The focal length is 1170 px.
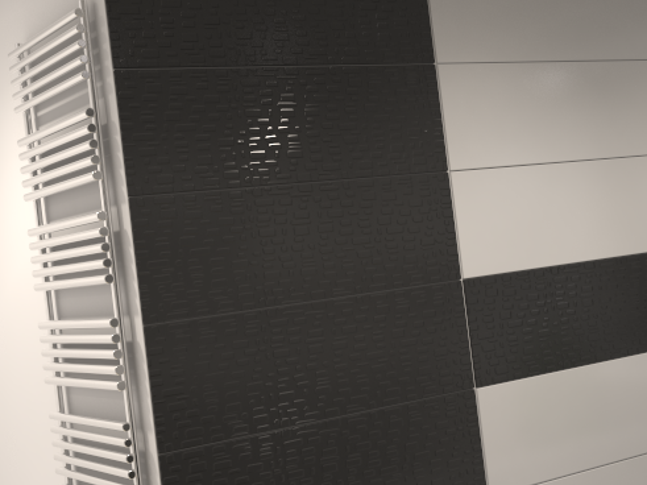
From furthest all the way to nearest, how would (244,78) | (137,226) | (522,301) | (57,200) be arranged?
(522,301) > (57,200) > (244,78) > (137,226)

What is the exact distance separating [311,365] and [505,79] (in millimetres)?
972

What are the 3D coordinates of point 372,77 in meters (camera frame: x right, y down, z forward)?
(0.12, -0.41, 2.89)

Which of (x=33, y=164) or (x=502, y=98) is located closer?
(x=33, y=164)

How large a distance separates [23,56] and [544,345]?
1.56 meters

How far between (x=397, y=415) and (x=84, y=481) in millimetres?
765

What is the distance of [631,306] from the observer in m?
3.33

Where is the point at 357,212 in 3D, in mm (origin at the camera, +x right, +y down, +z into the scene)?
(83, -72, 2842)

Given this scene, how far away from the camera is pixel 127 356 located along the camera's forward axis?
256 cm

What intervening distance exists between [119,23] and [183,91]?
0.21 m

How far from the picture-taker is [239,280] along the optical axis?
265cm

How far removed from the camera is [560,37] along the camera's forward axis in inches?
128

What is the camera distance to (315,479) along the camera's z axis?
272 centimetres

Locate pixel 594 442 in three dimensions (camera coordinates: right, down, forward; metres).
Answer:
(0.74, 0.55, 3.21)

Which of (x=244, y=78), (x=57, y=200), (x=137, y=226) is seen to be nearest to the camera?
(x=137, y=226)

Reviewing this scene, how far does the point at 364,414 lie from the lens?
111 inches

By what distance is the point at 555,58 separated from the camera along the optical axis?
10.6 feet

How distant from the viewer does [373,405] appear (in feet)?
9.27

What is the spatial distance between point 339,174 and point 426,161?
0.27 metres

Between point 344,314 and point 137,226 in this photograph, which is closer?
point 137,226

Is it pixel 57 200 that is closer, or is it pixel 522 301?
pixel 57 200

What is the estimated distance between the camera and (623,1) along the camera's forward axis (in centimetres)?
340

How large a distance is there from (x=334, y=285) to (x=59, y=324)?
66cm
